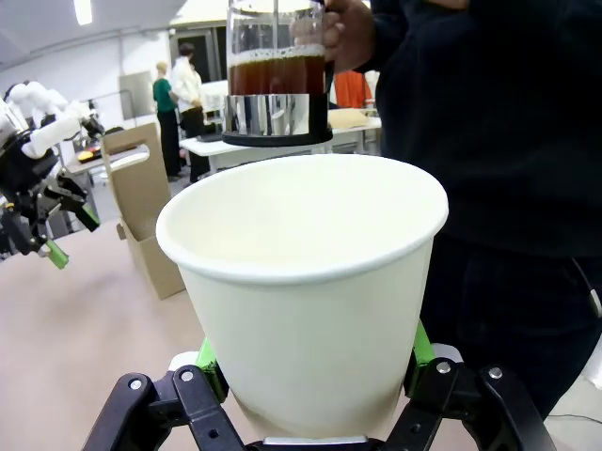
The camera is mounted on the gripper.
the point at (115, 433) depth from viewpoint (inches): 3
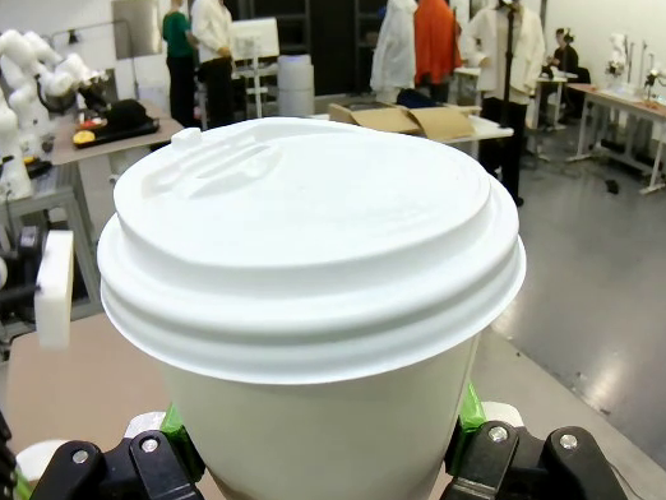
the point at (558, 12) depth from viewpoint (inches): 214
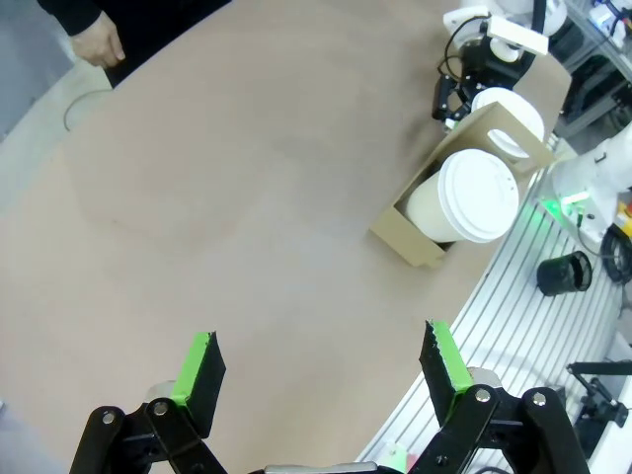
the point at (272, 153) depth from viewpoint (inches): 19
